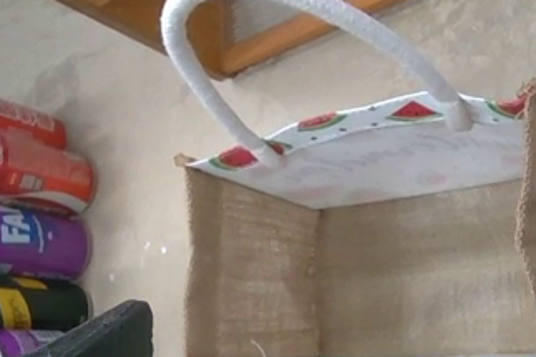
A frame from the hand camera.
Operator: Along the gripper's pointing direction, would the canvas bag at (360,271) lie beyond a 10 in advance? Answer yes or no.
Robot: no
